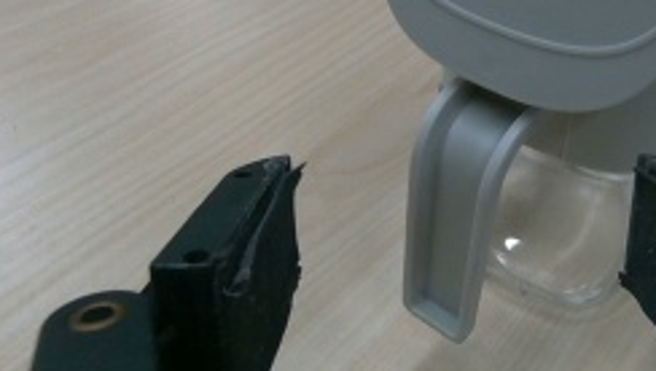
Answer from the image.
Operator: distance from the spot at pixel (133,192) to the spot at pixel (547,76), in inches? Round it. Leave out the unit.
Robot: 7
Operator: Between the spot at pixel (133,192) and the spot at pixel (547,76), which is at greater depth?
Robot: spot at pixel (133,192)
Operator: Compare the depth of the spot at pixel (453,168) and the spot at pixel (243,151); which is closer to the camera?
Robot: spot at pixel (453,168)
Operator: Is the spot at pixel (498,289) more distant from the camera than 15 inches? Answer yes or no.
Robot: no
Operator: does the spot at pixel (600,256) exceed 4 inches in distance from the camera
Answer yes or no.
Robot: yes
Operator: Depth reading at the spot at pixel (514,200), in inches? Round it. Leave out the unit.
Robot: 9
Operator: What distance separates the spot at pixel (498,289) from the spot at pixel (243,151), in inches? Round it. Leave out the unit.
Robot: 5
